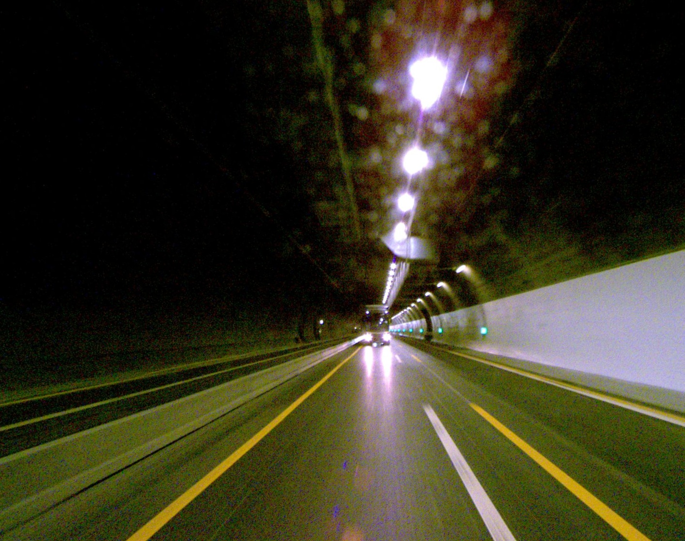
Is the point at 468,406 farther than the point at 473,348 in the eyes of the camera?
No

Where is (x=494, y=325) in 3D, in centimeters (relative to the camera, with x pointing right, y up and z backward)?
(889, -321, -2464)

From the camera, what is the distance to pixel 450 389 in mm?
10924

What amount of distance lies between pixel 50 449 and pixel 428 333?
176 ft

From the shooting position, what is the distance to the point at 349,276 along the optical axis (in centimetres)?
5312

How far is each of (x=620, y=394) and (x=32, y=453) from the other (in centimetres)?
1041

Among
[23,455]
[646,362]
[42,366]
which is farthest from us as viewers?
[42,366]

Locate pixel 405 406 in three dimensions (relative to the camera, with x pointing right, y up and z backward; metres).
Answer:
(1.34, -2.84, -8.78)

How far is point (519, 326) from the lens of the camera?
19871 millimetres

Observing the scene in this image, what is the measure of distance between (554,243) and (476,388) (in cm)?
591

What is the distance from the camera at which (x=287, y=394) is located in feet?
37.5

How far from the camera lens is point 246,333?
33722 mm

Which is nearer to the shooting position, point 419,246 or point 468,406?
point 468,406

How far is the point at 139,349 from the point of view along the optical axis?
19077 mm

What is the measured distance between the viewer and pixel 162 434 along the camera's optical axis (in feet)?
19.3

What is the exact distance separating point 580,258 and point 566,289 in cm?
200

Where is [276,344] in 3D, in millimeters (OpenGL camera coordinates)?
(-6120, -7207, -41941)

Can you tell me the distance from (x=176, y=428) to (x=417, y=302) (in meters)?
54.7

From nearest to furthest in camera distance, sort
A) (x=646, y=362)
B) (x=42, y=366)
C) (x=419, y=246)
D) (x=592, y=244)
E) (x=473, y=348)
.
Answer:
(x=646, y=362)
(x=592, y=244)
(x=42, y=366)
(x=419, y=246)
(x=473, y=348)

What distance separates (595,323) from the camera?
12.6 meters

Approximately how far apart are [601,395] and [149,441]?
870 cm

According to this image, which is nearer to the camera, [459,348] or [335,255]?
[459,348]

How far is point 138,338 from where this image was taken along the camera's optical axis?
19196mm
